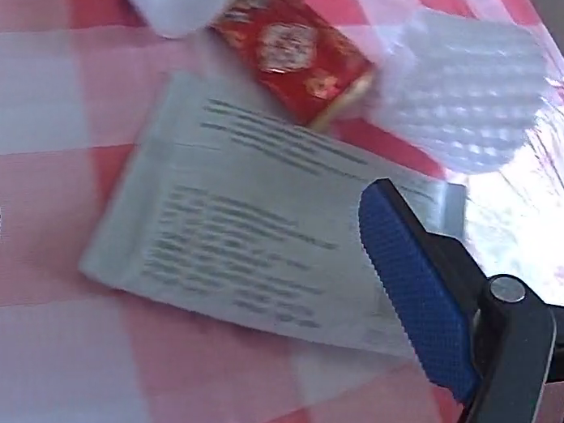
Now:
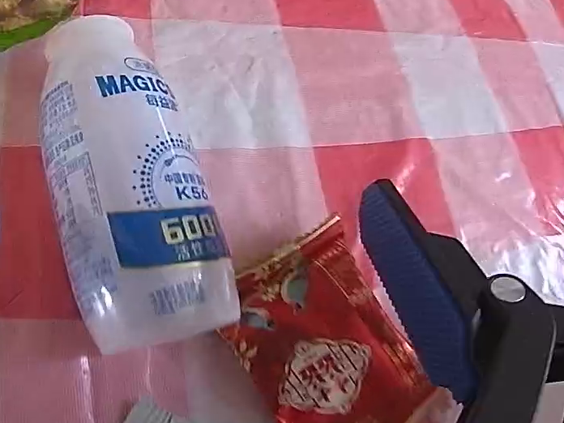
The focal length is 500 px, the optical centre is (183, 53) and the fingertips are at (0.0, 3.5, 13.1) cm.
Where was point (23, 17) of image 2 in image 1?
out of view
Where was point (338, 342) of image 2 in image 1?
[293, 25]
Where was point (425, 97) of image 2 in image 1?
out of view
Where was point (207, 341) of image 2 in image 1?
[209, 35]
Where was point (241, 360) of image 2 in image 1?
[233, 41]
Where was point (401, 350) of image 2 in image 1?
[336, 32]
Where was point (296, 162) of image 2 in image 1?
out of view
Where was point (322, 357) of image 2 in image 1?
[285, 35]
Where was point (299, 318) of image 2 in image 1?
[266, 15]
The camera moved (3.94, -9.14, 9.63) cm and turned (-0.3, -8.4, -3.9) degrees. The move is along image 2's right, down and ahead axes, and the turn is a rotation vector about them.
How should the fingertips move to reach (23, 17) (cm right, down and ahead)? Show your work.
Match in image 1: out of view, so can't triangulate
Estimated depth ≈ 16.6 cm
Right of the camera ≈ -5.5 cm
Down from the camera ≈ -1.3 cm
Offset = (right, down, depth) − fingertips = (-5.5, -1.3, 16.6) − (0.0, 3.5, 13.1) = (-5.5, -4.8, 3.5) cm
Would the fingertips close on that exact spot? no
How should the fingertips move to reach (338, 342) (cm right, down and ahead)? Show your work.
Match in image 1: (293, 25)
Lens distortion: too large to triangulate
Estimated depth ≈ 11.9 cm
Right of the camera ≈ 4.4 cm
Down from the camera ≈ 8.2 cm
Offset = (right, down, depth) − fingertips = (4.4, 8.2, 11.9) − (0.0, 3.5, 13.1) = (4.4, 4.7, -1.2) cm
Would the fingertips close on that exact spot? no
